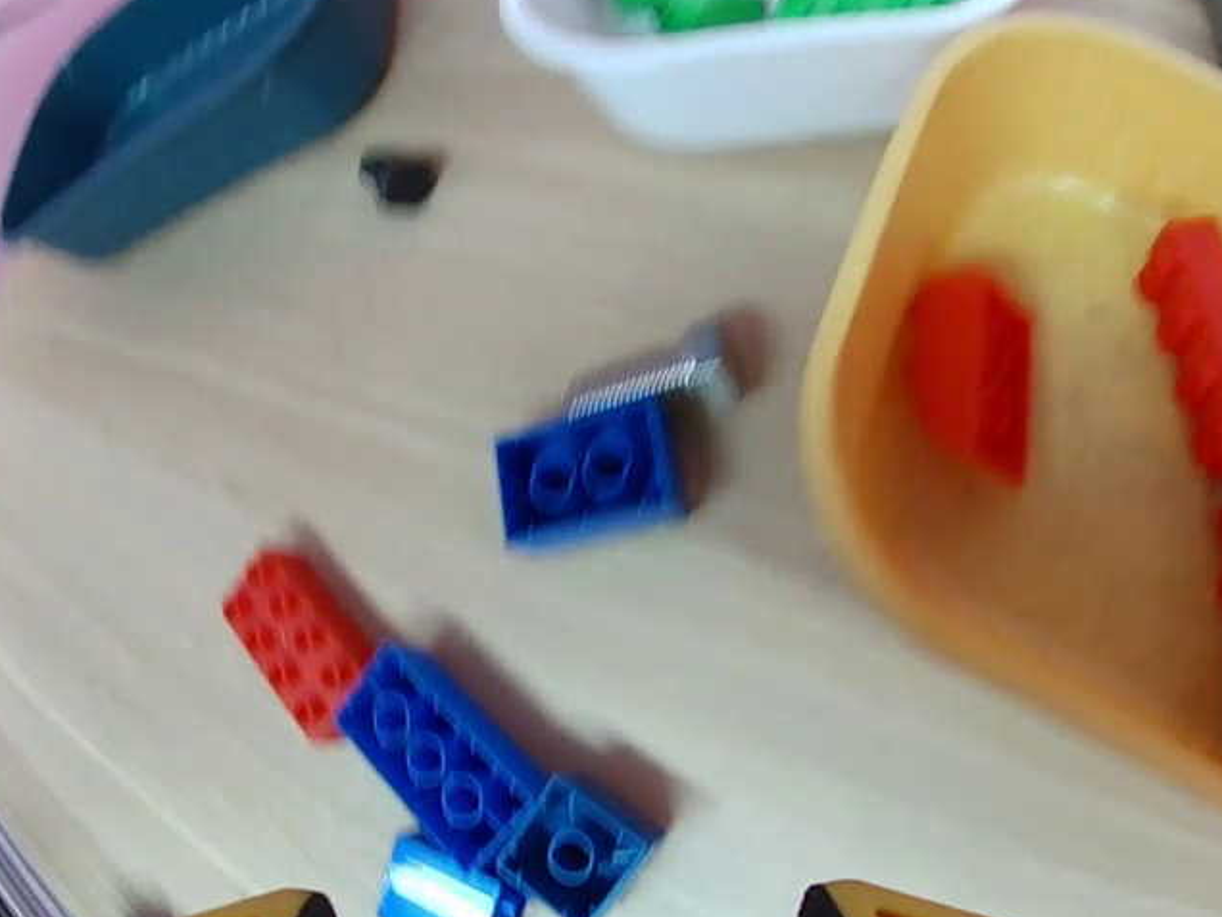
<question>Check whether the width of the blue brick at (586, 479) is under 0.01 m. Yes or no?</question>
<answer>no</answer>
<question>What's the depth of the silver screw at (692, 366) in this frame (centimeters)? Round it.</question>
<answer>21 cm</answer>
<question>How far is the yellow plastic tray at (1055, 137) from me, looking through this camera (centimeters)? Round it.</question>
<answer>17 cm</answer>
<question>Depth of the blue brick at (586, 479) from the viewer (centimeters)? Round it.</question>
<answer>22 cm</answer>
